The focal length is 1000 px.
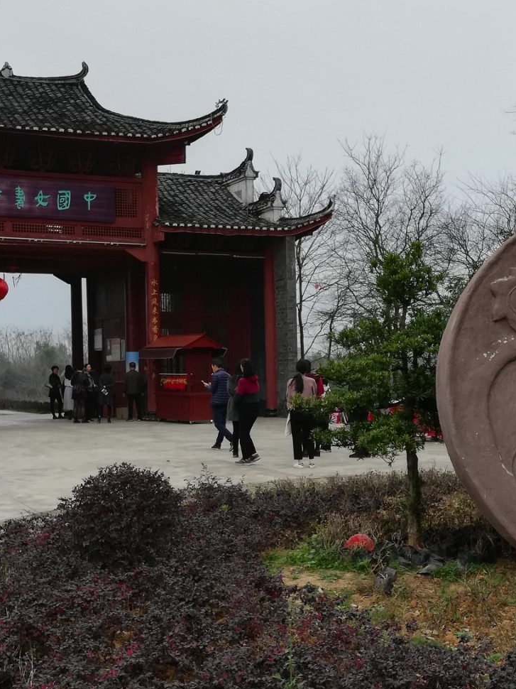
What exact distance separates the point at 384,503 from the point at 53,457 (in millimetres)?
8127

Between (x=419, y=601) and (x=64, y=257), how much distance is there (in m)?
19.6

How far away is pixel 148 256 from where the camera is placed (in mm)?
23000

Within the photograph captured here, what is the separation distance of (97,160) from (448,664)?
2044 cm

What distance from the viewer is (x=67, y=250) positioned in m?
22.9

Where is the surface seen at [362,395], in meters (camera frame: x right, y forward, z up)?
(0.76, 7.24, -0.38)

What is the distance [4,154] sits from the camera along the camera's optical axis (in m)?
22.4

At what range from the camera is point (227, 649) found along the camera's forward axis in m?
4.69

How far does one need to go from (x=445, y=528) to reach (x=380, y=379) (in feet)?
4.19

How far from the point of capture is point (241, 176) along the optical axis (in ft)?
85.1

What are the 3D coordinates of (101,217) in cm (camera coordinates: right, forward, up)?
(-350, 2278, 282)

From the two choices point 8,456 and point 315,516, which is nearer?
point 315,516

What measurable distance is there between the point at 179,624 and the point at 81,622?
50 centimetres

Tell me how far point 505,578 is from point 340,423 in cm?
208

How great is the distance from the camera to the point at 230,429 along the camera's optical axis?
22728mm

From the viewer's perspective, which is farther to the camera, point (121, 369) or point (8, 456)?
point (121, 369)

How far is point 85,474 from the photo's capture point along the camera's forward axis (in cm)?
1300

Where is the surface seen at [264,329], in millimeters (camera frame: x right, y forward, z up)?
(160, 24713, 341)

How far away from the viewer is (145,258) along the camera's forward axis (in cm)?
2300

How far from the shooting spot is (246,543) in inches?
283

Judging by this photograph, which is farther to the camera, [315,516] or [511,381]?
[315,516]

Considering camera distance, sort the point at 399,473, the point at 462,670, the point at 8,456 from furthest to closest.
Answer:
the point at 8,456 > the point at 399,473 > the point at 462,670

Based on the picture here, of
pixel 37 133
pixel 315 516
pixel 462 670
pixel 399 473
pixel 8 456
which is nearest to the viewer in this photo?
pixel 462 670
